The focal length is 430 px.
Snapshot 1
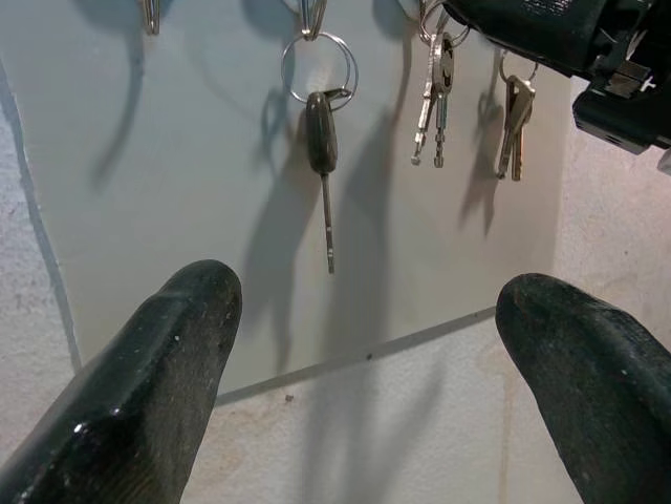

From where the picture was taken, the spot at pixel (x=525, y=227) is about 27.9 cm away.
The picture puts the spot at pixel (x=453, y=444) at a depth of 30.9 cm.
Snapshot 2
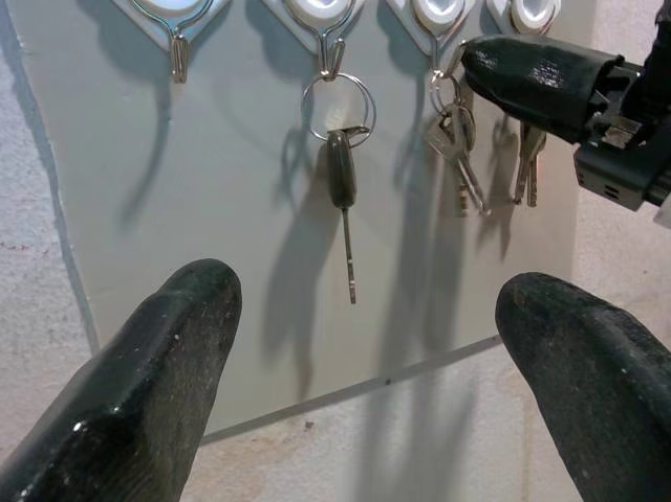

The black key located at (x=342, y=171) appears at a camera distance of 17.5 cm.
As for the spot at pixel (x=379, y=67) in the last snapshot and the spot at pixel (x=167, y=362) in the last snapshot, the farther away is the spot at pixel (x=379, y=67) in the last snapshot.
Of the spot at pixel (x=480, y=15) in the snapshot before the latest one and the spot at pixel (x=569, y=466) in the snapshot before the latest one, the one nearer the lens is the spot at pixel (x=569, y=466) in the snapshot before the latest one.
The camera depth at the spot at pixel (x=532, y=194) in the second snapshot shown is 24.6 cm.
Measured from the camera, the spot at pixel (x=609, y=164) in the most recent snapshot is 16.1 cm away.
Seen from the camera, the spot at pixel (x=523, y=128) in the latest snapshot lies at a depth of 23.5 cm.
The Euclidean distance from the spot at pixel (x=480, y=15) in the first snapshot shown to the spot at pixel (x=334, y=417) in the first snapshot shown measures 21.3 cm.
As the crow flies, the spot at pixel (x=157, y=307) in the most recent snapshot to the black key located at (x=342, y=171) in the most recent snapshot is 11.5 cm.
